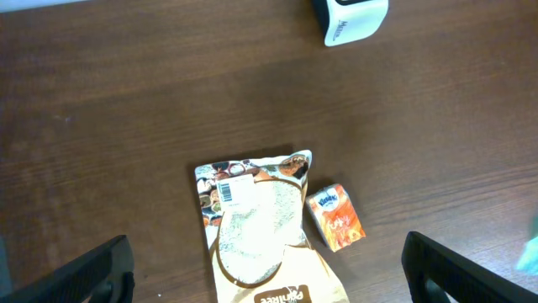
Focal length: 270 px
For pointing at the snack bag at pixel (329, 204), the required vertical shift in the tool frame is down.
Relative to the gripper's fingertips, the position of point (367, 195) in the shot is higher.
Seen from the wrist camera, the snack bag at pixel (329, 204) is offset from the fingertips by 0.08 m right.
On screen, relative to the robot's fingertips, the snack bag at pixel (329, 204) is higher.
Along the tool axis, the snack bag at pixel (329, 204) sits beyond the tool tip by 0.21 m.
